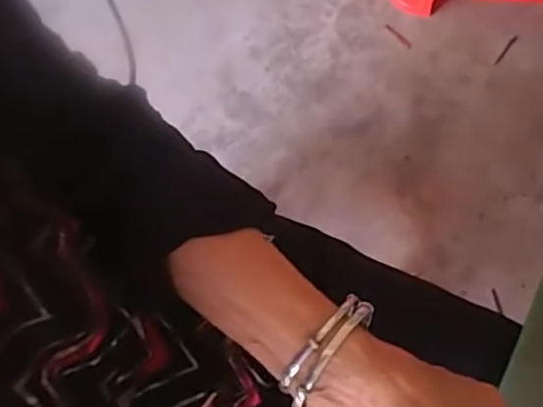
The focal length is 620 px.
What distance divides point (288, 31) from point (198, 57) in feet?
0.573

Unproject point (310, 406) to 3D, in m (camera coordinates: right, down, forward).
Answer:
(0.021, 0.101, 0.323)

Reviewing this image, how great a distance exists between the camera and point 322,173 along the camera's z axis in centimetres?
112.9

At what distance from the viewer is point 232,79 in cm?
118.3

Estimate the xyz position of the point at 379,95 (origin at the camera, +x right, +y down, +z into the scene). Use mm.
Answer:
(199, -200, 1122)

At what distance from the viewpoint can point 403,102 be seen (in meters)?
1.101

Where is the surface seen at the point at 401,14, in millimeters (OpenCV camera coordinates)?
(244, -360, 1136)

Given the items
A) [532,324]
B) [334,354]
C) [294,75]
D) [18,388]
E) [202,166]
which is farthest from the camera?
[294,75]

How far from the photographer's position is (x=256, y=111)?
3.808 ft

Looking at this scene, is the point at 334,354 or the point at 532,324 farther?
the point at 532,324

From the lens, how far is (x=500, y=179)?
40.62 inches

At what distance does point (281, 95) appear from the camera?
115.8cm

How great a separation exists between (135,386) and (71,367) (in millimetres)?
83

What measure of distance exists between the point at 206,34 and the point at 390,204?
480 mm

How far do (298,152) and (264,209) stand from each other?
76.5 centimetres

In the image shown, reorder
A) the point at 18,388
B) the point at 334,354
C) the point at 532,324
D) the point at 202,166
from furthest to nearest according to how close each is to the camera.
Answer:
the point at 532,324
the point at 202,166
the point at 334,354
the point at 18,388

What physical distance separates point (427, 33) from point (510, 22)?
0.158 meters

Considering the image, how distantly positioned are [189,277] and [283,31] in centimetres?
91.0

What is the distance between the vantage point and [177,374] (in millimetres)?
413

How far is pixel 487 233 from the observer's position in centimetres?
103.4

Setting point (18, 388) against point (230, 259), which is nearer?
point (18, 388)

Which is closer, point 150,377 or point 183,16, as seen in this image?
point 150,377

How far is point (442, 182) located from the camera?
3.481 ft
